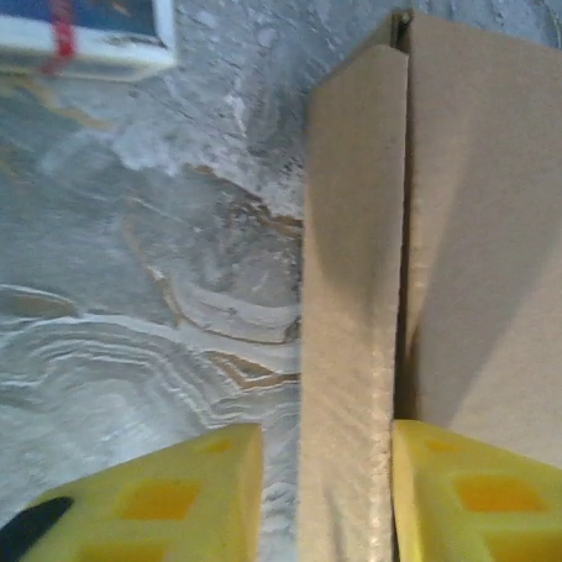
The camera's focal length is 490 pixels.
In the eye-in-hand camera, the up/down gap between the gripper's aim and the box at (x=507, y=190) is 42mm up.
